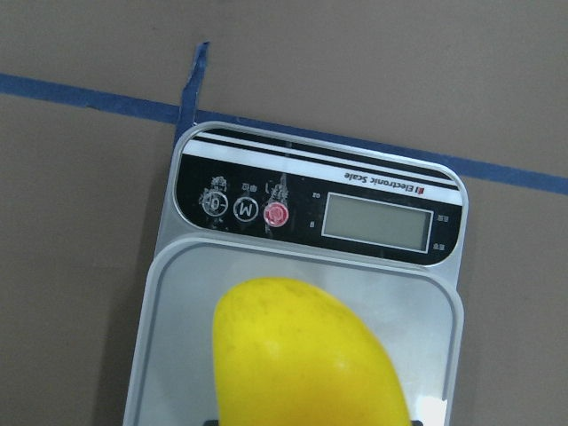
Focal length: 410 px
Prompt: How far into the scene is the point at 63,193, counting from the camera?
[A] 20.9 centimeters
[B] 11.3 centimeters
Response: [A] 20.9 centimeters

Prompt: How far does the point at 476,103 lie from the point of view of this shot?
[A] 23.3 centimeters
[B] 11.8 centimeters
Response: [A] 23.3 centimeters

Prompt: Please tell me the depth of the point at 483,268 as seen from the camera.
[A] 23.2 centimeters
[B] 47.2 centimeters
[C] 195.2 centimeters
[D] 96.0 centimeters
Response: [A] 23.2 centimeters

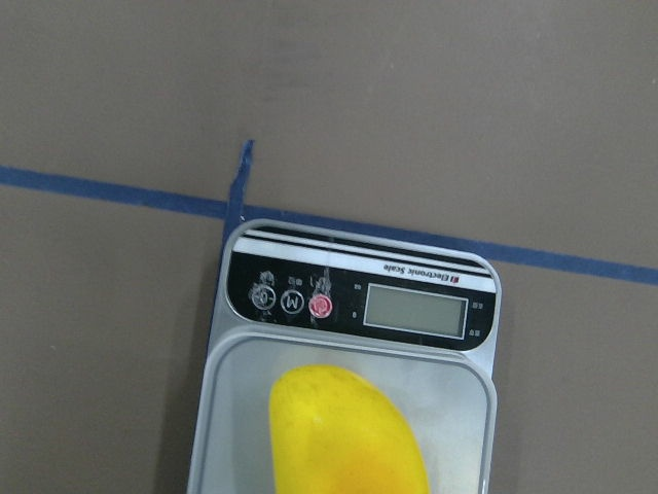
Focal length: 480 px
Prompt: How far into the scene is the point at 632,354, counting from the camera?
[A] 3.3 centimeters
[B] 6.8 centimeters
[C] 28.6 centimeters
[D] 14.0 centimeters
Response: [C] 28.6 centimeters

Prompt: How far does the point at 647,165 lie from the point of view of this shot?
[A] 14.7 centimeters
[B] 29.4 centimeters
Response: [B] 29.4 centimeters

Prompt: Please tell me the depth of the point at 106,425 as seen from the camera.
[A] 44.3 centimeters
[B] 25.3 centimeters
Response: [B] 25.3 centimeters

